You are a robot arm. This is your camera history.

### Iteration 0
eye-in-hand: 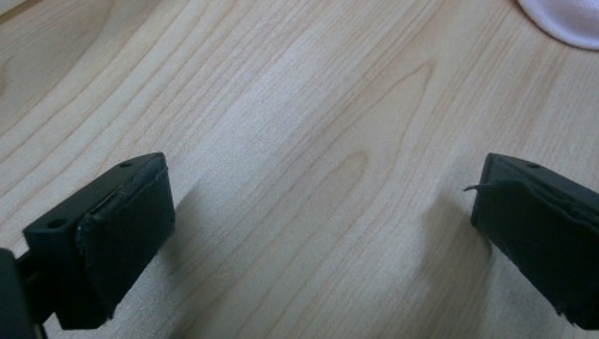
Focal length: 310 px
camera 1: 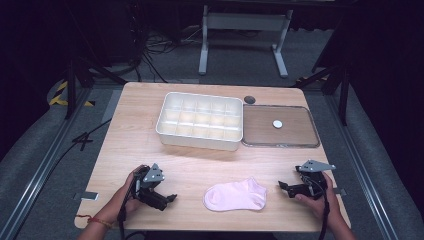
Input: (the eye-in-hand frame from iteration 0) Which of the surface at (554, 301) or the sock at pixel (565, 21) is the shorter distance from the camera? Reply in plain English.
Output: The surface at (554, 301) sits closer.
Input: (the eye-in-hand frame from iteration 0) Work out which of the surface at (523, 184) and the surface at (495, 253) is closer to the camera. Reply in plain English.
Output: The nearer one is the surface at (523, 184).

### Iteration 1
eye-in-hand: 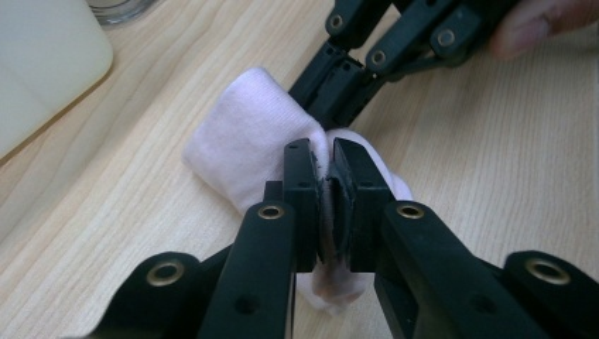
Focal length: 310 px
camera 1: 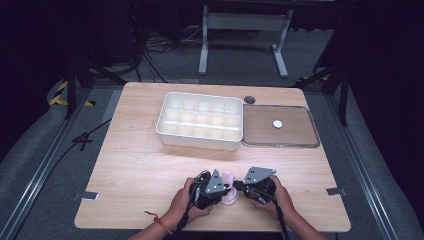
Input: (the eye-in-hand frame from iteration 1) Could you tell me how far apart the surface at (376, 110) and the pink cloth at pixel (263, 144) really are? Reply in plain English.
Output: 88 mm or so.
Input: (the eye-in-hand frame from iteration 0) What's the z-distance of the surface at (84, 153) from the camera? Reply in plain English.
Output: 104 mm or so.

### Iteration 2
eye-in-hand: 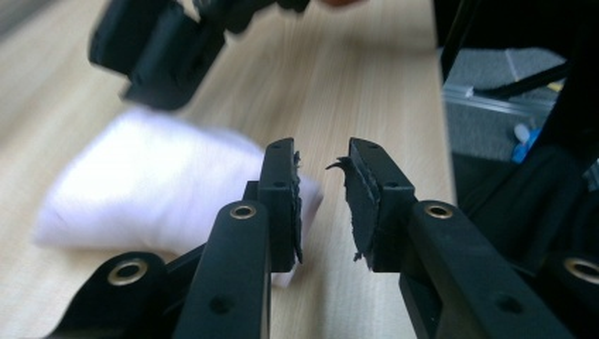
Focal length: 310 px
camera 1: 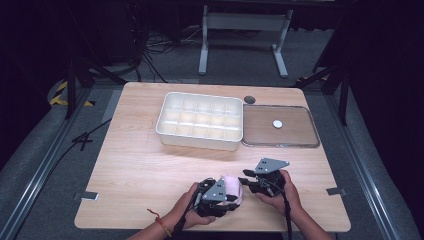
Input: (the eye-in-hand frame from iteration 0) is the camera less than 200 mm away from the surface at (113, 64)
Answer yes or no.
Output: yes
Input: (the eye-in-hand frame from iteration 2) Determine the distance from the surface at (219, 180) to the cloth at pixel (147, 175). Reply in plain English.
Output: It comes to 26 mm.
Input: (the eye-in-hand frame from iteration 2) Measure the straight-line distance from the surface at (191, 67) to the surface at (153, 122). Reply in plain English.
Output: Straight line: 26 mm.
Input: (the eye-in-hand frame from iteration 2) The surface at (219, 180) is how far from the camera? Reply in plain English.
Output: That's 111 mm.
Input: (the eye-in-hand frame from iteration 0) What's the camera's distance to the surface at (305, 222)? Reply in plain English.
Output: It's 95 mm away.
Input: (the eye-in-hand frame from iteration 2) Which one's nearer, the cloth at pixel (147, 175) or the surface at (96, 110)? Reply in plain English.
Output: I'd say the cloth at pixel (147, 175).
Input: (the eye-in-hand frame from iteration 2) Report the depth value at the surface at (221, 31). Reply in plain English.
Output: Maybe 110 mm.
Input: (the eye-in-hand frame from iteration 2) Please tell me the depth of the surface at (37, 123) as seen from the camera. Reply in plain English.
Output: The surface at (37, 123) sits about 160 mm away.
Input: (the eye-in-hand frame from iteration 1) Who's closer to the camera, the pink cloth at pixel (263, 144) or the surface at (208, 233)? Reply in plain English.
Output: Should be the pink cloth at pixel (263, 144).
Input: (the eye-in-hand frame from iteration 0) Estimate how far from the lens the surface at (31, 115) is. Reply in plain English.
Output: Looks like 109 mm.
